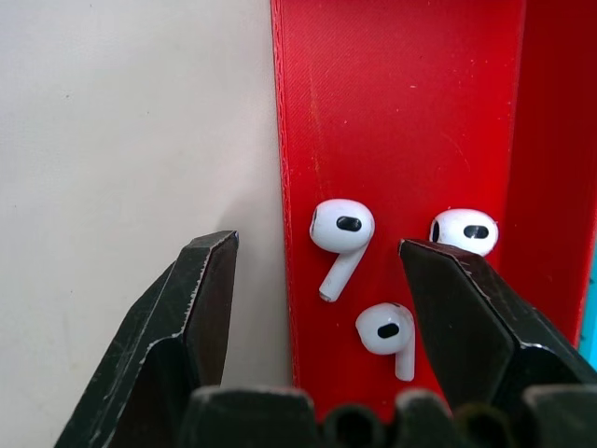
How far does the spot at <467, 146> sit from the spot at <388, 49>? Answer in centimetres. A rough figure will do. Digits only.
4
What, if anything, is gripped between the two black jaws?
Nothing is clearly gripped, as the jaws are open with a gap between them.
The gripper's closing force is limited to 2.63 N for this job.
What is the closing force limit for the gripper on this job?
The closing force limit is 2.63 N.
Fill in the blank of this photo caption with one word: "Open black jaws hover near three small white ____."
Earbuds
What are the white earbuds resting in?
A red tray.
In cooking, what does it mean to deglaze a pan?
It means adding liquid to a hot pan to loosen the browned bits stuck to the bottom.
